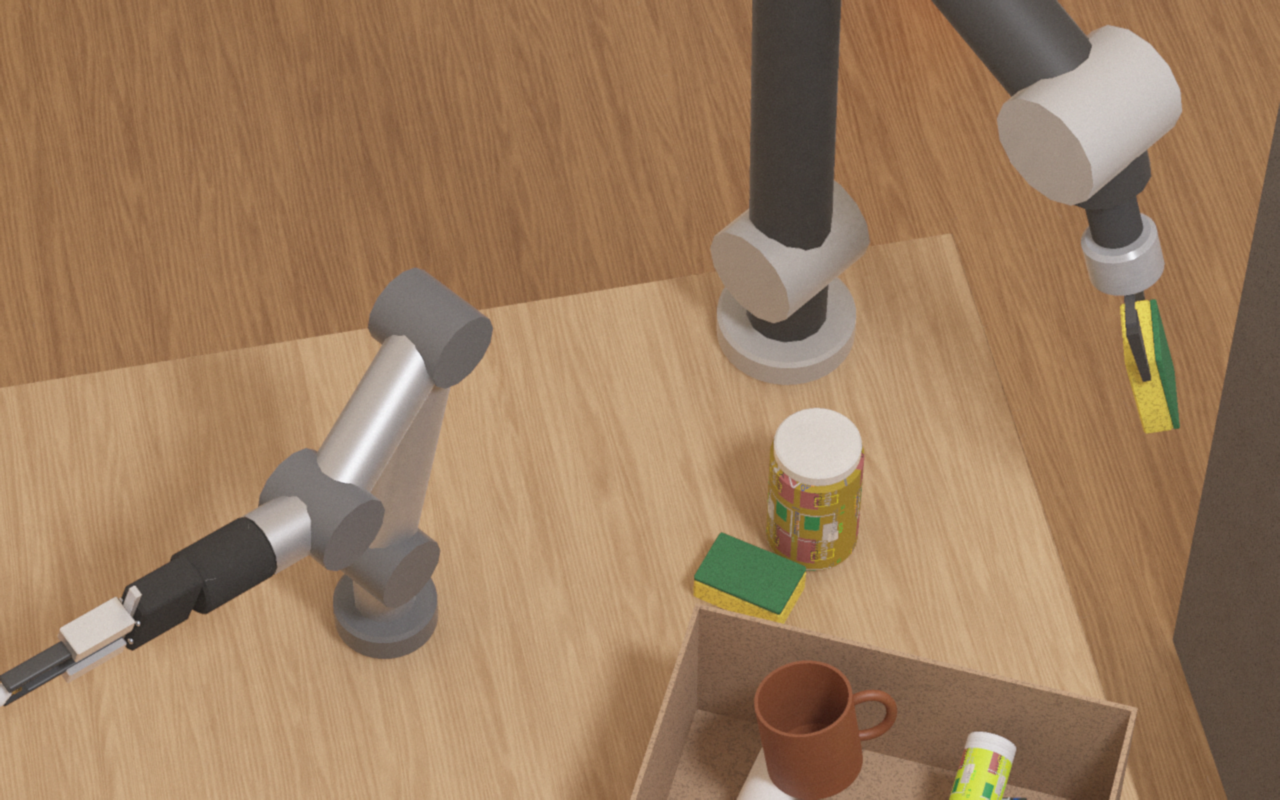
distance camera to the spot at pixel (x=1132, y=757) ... 4.6 metres
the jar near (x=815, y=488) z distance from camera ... 3.6 metres
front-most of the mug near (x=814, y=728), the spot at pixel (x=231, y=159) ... The mug near (x=814, y=728)
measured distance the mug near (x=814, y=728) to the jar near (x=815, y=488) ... 0.2 metres
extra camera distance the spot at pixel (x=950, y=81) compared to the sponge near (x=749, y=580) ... 1.6 metres
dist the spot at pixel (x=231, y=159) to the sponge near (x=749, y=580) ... 1.7 metres
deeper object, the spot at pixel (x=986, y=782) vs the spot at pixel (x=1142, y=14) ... The spot at pixel (x=1142, y=14)
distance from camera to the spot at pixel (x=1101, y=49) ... 3.3 metres
